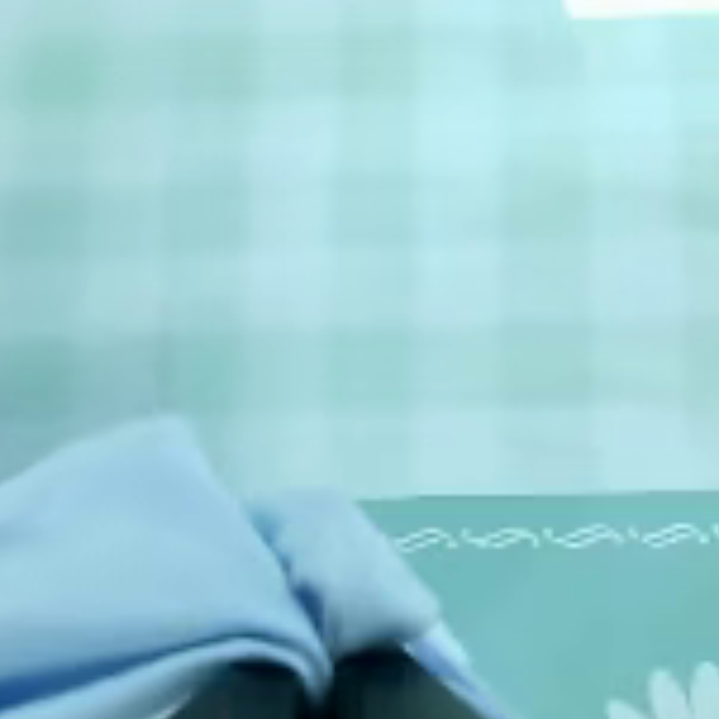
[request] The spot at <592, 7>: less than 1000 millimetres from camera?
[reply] yes
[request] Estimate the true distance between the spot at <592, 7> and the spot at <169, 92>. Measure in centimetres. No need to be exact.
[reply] approx 21 centimetres
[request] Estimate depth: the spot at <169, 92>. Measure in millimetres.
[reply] I'd say 549 millimetres.
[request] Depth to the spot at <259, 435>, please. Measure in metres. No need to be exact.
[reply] It's roughly 0.50 metres from the lens.
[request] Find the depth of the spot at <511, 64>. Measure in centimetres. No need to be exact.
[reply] 54 centimetres from the camera.
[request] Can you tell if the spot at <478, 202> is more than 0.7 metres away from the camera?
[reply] no
